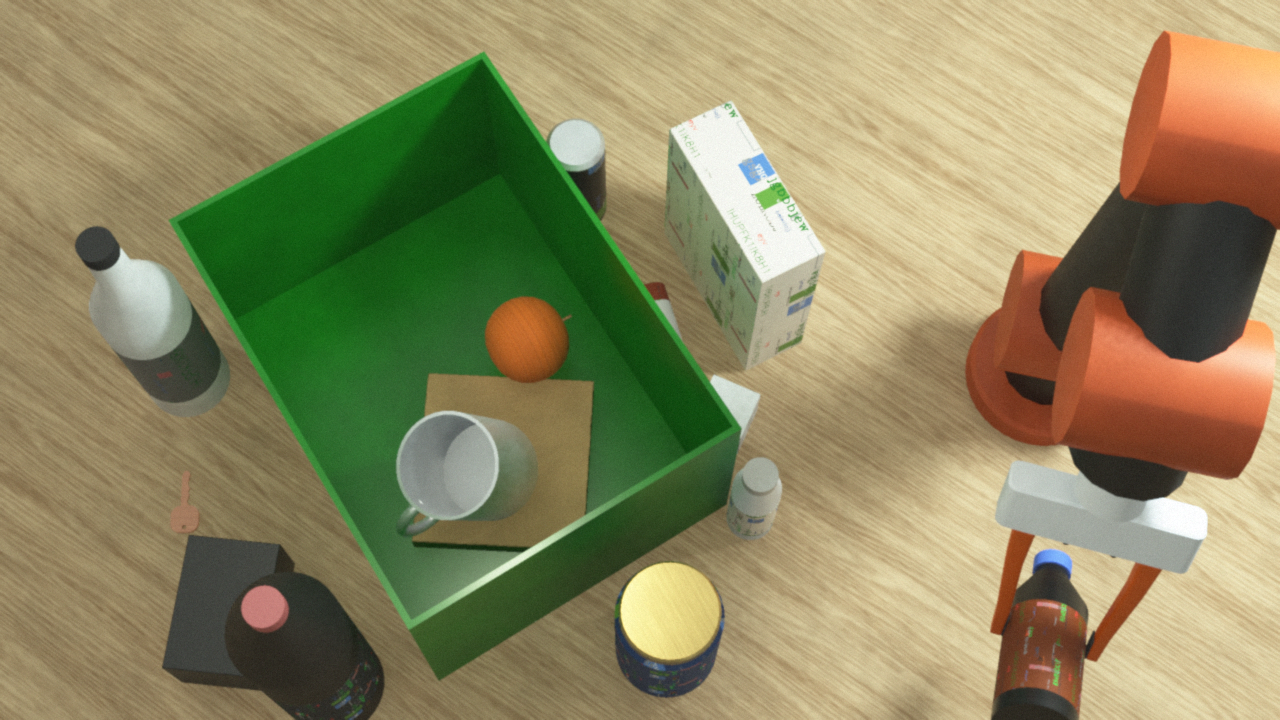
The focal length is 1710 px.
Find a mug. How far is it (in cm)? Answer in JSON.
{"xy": [463, 470], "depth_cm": 151.9}
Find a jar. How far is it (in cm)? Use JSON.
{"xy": [668, 628], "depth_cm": 135.5}
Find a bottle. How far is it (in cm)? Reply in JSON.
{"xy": [754, 499], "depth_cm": 143.7}
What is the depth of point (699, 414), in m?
1.429
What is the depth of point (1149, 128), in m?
1.024
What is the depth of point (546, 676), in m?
1.494
